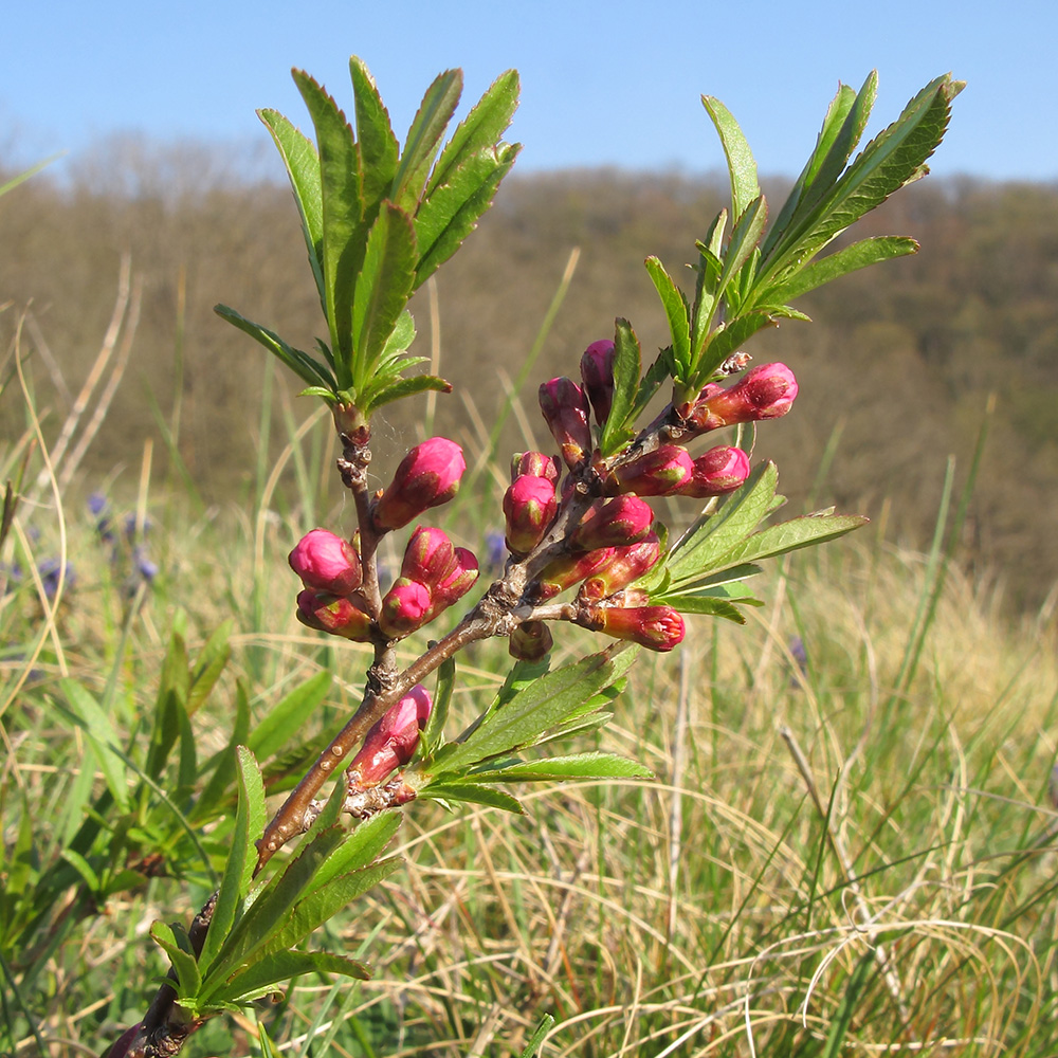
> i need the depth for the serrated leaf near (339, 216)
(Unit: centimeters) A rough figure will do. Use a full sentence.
The serrated leaf near (339, 216) has a depth from the camera of 15 centimeters.
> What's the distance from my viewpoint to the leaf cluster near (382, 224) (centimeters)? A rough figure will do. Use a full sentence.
Looking through the camera, the leaf cluster near (382, 224) is about 14 centimeters away.
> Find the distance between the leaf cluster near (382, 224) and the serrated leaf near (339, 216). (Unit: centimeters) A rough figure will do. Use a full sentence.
In the real scene, the leaf cluster near (382, 224) and the serrated leaf near (339, 216) are separated by 1 centimeter, point to point.
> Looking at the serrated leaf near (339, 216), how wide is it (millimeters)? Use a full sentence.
Edge to edge, the serrated leaf near (339, 216) spans 5 millimeters.
